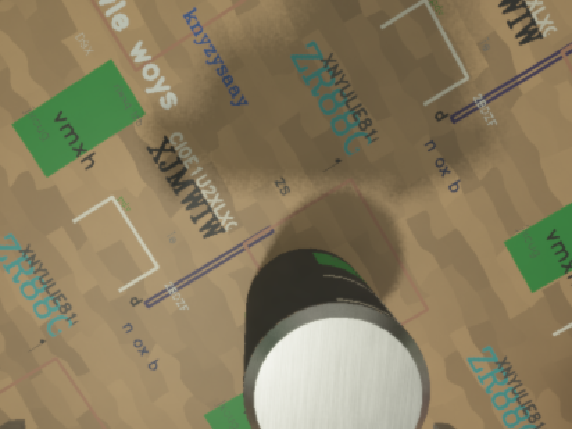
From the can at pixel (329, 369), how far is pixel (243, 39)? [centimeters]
18.1
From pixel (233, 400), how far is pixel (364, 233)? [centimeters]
11.8
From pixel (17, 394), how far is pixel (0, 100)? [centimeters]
16.2
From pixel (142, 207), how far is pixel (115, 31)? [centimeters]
9.1
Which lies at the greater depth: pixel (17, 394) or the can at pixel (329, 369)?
pixel (17, 394)
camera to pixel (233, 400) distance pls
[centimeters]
33.4
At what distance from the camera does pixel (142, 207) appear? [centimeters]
31.9
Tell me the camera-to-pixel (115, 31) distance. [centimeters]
30.8
